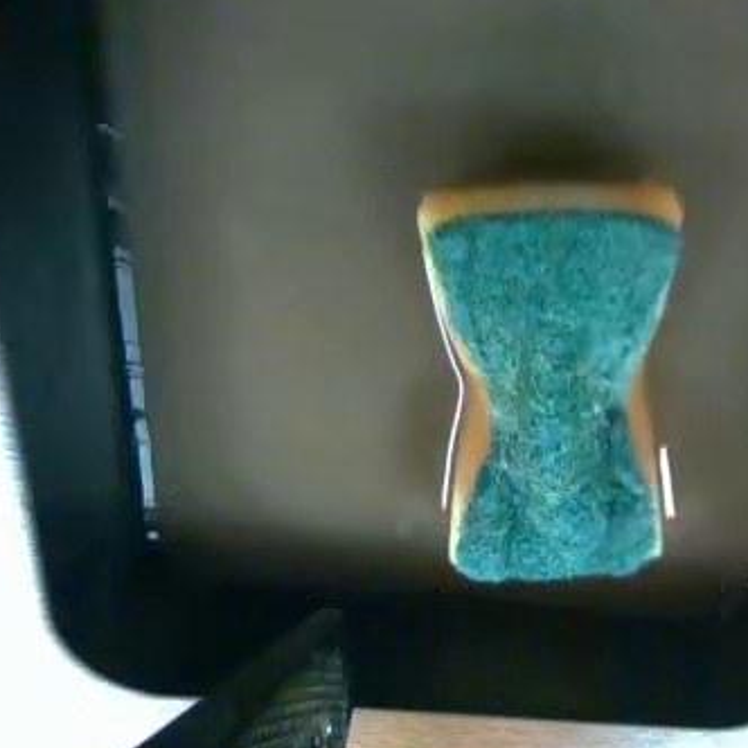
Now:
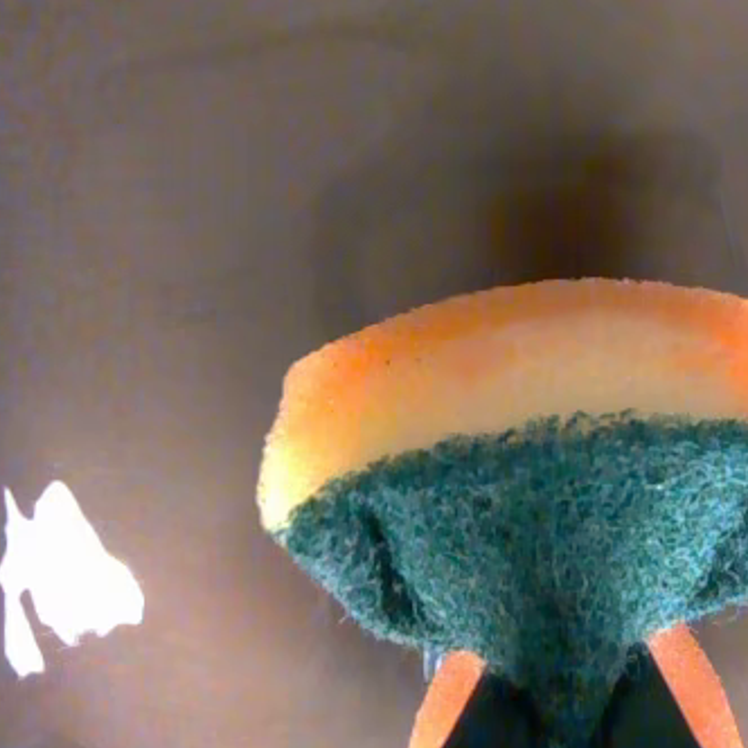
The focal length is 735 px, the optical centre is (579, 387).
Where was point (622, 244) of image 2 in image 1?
[618, 108]
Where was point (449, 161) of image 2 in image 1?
[509, 45]
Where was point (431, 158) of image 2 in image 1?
[497, 43]
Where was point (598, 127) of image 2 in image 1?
[605, 28]
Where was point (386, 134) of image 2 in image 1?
[470, 25]
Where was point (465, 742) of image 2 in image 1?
on the gripper
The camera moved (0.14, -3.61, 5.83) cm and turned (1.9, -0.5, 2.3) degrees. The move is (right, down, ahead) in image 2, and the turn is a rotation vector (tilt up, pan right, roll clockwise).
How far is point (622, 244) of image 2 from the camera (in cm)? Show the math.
Same point in image 1: (618, 108)
Lens distortion: small
Corrected for the turn = (618, 108) rotated by (-1.9, 0.5, -2.3) degrees = (613, 134)
Shift in y = 134 - 244 = -110 px
Pixels from centre = 134 - 387 = -253 px
Depth = (focal length * move down - pixels from centre * move ahead) / shift = (735 * (-3.61) - (-253) * 5.83) / (-110) = (-2653.35 - (-1474.99)) / (-110) = -1178.36 / (-110) = 10.7 cm
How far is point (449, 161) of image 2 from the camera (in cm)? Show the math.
Same point in image 1: (509, 45)
Lens distortion: small
Corrected for the turn = (509, 45) rotated by (-1.9, 0.5, -2.3) degrees = (503, 77)
Shift in y = 77 - 161 = -84 px
Pixels from centre = 77 - 387 = -310 px
Depth = (focal length * move down - pixels from centre * move ahead) / shift = (735 * (-3.61) - (-310) * 5.83) / (-84) = (-2653.35 - (-1807.3)) / (-84) = -846.05 / (-84) = 10.1 cm
